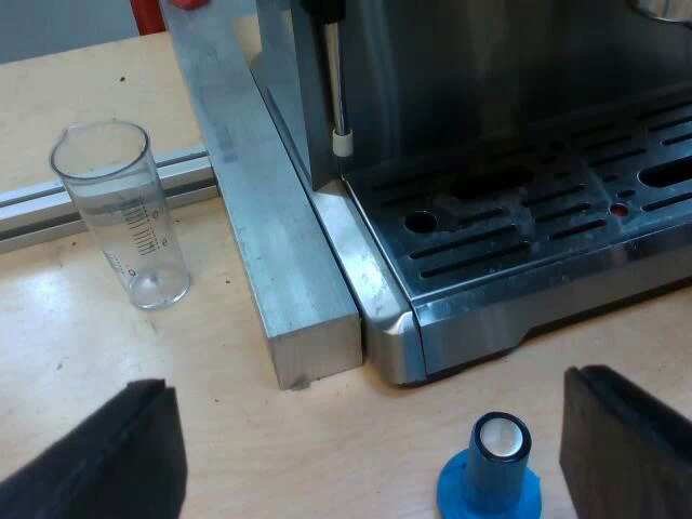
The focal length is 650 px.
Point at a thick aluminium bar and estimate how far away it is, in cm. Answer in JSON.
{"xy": [270, 260], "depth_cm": 38.0}
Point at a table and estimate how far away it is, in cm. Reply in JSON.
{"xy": [76, 357], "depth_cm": 40.5}
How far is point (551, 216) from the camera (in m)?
0.39
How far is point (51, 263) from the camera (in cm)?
45.9
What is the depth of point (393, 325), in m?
0.34
